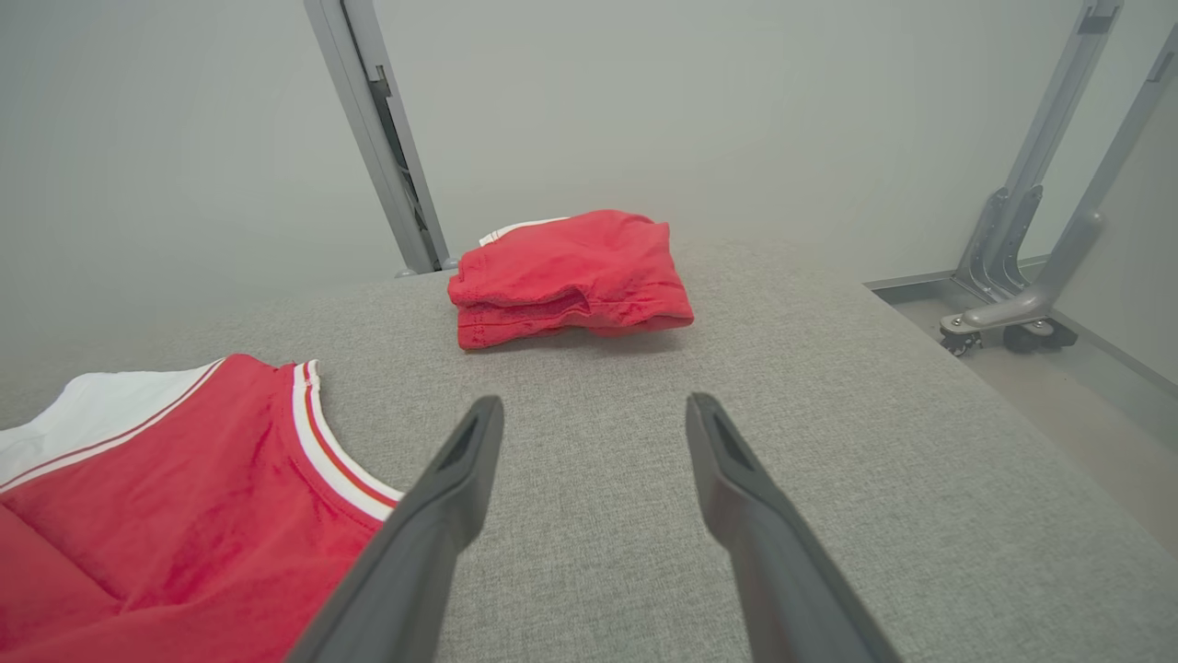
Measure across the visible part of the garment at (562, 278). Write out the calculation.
Real size ≈ 13.9 cm
Endpoints: (449, 294), (673, 264)
Size in the image = √((673 - 449)² + (294 - 264)²) = 226 px
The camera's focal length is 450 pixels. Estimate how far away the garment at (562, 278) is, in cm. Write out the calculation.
Depth = focal length · real size / size in the image = 450 · 13.9 / 226 = 27.7 cm
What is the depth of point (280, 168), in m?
0.600
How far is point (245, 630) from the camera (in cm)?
15.7
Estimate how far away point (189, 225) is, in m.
0.621
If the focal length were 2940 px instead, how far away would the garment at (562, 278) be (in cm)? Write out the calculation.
Depth = focal length · real size / size in the image = 2940 · 13.9 / 226 = 180.8 cm
